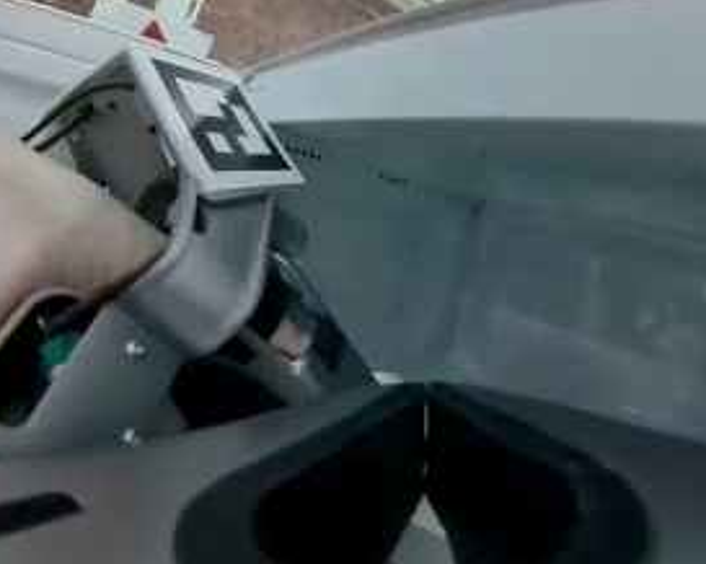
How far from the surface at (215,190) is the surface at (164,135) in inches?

1.0 in.

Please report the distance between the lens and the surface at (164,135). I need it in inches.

4.3 in.

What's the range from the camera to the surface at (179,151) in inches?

4.2 in.

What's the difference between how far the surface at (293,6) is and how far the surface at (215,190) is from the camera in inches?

75.7 in.

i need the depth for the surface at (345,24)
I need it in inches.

88.2 in.

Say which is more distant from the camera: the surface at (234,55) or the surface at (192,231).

The surface at (234,55).

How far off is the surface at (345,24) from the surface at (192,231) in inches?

106.7 in.

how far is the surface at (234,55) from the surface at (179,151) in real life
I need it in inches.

92.4 in.

